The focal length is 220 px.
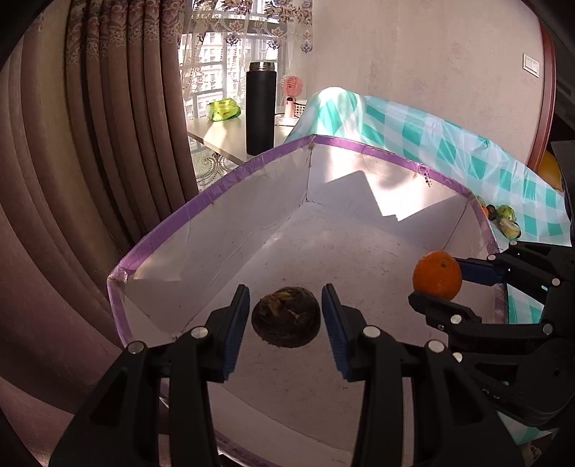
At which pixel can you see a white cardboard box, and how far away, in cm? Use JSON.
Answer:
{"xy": [224, 182], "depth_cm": 20.0}

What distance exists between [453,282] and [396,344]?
9.6cm

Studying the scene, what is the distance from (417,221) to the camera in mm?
304

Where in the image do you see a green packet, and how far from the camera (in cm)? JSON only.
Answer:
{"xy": [223, 109], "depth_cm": 78.2}

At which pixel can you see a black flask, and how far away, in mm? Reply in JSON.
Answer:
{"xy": [260, 107], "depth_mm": 411}

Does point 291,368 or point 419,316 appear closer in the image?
point 291,368

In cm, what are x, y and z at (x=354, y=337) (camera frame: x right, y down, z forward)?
(2.6, 3.9, 7.6)

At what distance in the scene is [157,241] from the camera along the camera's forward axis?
0.155 meters

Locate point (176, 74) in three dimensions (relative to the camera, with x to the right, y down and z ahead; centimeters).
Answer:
(-33.3, -48.6, 47.1)

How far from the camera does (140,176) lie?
558mm

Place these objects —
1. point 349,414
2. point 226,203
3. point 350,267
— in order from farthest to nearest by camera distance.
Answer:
point 350,267 → point 226,203 → point 349,414

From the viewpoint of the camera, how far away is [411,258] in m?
0.283

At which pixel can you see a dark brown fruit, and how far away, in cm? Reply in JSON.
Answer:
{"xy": [285, 316], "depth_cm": 10.3}

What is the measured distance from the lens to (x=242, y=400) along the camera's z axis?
154 mm

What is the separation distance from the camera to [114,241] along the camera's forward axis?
609mm

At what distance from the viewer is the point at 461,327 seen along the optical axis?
85 millimetres

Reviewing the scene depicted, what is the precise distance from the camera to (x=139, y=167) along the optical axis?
542 millimetres

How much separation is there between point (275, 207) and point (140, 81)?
56.0 cm

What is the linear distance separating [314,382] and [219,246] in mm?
167

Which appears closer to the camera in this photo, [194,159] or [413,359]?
[413,359]

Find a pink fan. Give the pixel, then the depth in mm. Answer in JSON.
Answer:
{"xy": [292, 91], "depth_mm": 714}

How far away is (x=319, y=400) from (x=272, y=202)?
0.753ft
